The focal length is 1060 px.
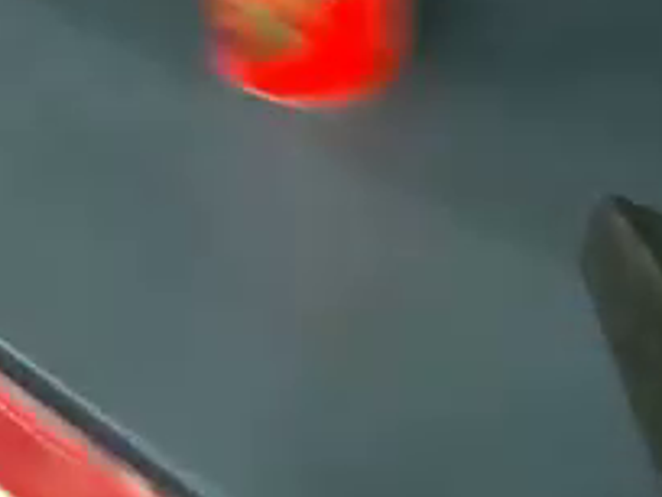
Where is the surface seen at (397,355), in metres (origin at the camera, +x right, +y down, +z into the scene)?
(0.019, 0.033, 0.338)

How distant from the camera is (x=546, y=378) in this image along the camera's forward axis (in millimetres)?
336

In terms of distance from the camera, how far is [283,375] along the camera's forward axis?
0.330 meters

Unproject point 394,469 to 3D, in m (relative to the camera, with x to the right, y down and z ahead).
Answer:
(0.017, 0.063, 0.312)

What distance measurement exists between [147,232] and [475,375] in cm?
11.5

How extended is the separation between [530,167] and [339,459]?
134 mm

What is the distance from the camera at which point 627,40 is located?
435 millimetres

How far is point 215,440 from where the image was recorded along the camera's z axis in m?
0.313

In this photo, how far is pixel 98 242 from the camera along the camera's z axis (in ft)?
1.179

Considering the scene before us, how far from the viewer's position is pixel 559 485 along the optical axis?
0.314 meters

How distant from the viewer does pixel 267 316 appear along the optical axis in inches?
13.52

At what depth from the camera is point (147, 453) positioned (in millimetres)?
308

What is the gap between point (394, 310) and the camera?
349 mm

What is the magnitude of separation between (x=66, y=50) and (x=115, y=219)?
0.311 ft

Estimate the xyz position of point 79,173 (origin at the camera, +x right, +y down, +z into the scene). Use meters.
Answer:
(-0.090, -0.027, 0.380)

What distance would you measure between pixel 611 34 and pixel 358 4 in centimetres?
11.1

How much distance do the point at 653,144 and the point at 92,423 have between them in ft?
0.705
